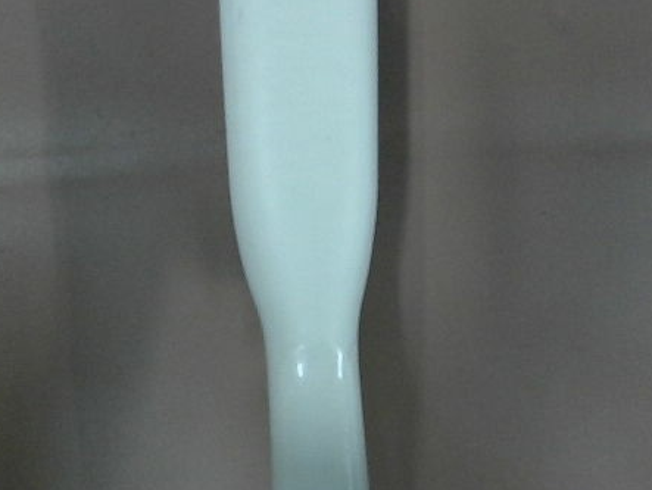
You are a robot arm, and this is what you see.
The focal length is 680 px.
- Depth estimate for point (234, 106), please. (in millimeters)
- About 171 millimeters
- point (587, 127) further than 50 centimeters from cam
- No
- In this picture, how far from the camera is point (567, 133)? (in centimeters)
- About 24 centimeters
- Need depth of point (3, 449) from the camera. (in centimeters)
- About 22 centimeters
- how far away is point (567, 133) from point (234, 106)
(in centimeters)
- About 12 centimeters
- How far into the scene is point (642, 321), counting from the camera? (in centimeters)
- About 24 centimeters
